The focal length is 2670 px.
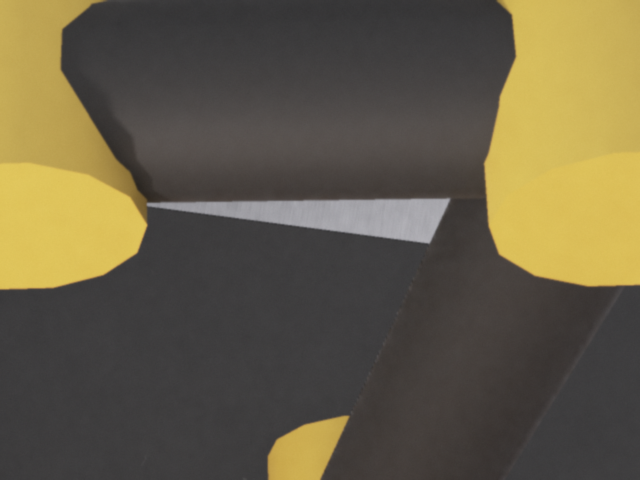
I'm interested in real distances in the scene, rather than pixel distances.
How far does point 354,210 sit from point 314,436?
1.115m

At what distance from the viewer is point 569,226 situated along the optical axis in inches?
38.62

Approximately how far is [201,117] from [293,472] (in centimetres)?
43.8

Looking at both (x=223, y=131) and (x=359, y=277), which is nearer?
(x=223, y=131)

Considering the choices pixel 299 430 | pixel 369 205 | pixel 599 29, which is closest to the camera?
pixel 599 29

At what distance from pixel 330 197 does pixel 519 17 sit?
107mm

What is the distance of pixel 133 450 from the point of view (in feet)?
5.104

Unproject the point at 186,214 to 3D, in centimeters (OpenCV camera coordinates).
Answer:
(-8.1, -1.6, 162.8)

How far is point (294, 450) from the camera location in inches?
55.70

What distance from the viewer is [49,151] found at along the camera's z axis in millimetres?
1003

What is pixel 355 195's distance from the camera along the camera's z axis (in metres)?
1.025

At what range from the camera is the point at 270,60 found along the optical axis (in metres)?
1.001

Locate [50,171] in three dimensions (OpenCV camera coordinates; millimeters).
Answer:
(-101, -26, 1003)

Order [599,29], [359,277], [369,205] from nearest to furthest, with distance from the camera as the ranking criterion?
[599,29], [359,277], [369,205]

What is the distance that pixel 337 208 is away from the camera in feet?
8.255

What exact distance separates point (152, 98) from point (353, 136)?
79 millimetres

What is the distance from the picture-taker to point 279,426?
1562 mm

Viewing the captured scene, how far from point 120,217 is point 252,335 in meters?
0.558

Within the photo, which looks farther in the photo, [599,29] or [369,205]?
[369,205]

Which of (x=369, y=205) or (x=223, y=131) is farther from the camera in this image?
(x=369, y=205)

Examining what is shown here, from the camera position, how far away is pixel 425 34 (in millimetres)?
990

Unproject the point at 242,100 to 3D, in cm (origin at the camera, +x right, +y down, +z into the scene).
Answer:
(-2.9, -5.2, 100.2)

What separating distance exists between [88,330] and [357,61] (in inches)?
24.85
